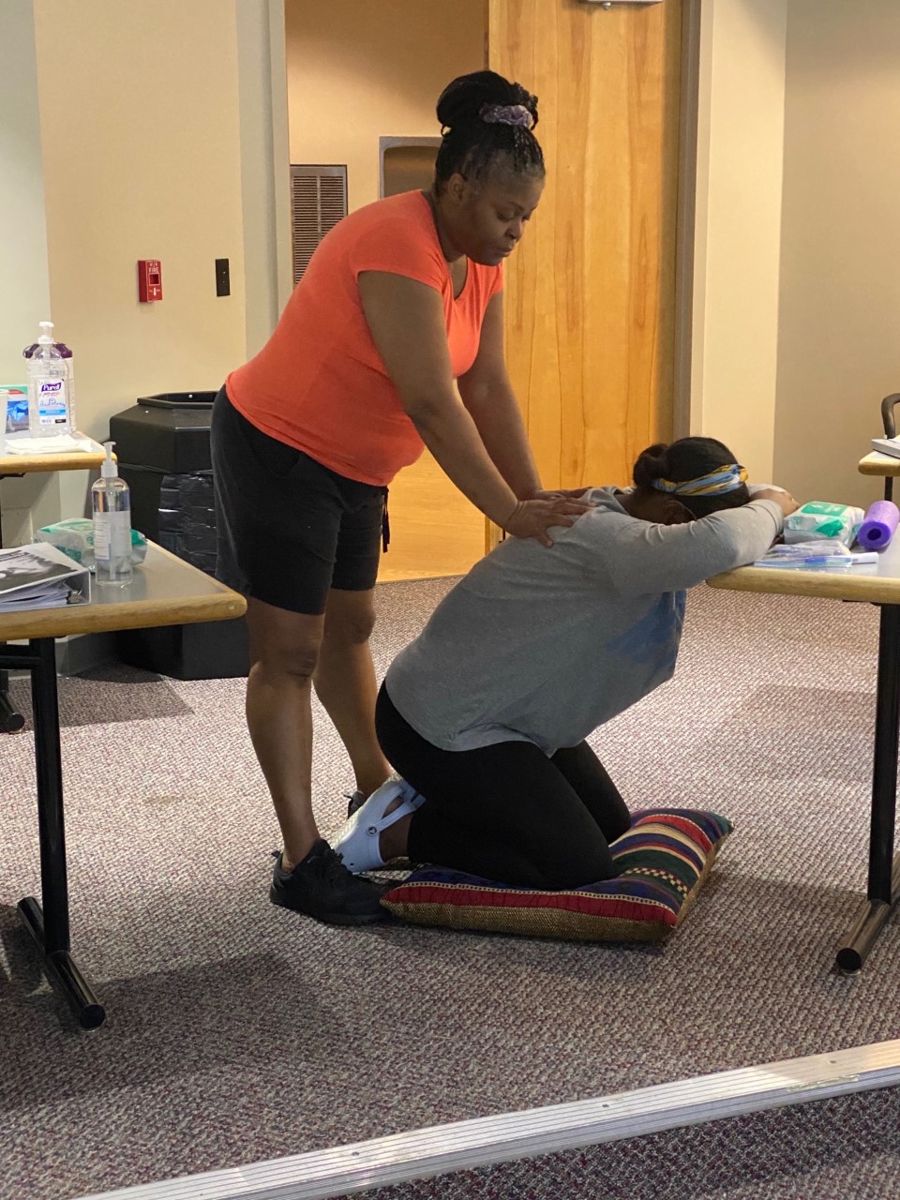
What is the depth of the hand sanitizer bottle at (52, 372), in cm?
372.9
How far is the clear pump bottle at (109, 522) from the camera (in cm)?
214.1
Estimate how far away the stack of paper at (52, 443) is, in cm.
354.9
